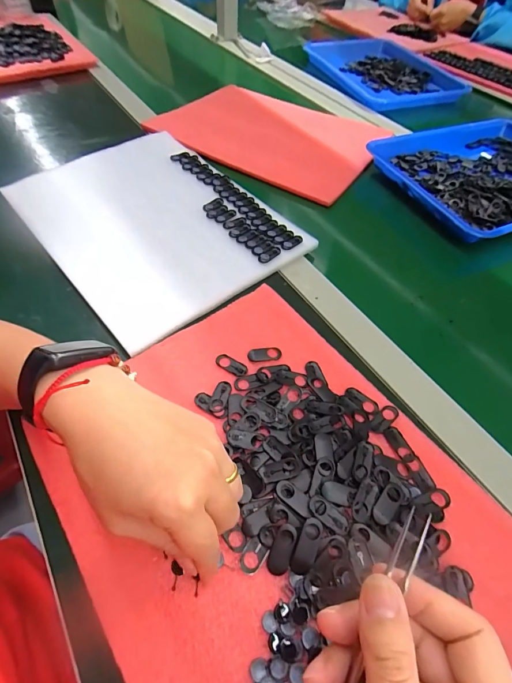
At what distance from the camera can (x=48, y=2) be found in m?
0.989

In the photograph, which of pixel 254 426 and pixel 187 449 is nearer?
pixel 187 449

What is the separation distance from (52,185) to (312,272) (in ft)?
1.234

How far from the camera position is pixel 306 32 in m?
1.053

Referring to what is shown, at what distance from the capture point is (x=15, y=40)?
743 millimetres

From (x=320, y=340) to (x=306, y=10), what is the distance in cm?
116.0

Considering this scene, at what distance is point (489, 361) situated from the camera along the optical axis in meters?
0.828

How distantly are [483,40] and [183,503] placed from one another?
54.38 inches

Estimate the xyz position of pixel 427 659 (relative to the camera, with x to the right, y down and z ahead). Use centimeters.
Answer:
(7.6, 14.0, 15.7)

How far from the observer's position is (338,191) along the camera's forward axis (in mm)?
529

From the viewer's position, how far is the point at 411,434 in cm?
29.9

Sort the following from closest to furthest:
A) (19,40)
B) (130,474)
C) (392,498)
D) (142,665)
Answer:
(130,474)
(142,665)
(392,498)
(19,40)

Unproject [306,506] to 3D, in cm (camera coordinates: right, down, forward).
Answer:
(3.6, 11.8, 25.3)

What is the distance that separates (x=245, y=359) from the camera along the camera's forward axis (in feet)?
1.099

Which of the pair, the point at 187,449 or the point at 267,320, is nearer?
the point at 187,449

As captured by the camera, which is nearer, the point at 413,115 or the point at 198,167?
the point at 198,167

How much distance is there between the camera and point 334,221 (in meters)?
0.711

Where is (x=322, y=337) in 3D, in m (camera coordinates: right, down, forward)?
(0.066, -0.004, 0.357)

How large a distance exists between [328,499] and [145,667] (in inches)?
5.84

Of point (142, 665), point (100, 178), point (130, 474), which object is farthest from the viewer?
point (100, 178)

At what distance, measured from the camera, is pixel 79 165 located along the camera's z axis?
512 mm

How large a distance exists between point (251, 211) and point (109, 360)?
12.25 inches

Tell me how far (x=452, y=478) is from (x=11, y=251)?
19.76 inches
